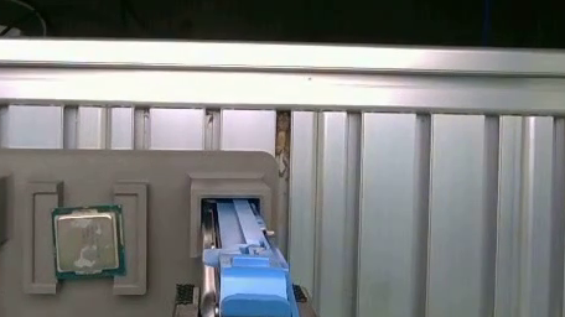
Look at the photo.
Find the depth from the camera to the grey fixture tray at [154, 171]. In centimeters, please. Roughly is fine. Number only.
27
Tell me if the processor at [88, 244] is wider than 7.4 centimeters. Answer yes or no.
No
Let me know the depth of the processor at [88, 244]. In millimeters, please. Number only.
255
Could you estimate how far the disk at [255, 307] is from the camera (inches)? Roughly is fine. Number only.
5
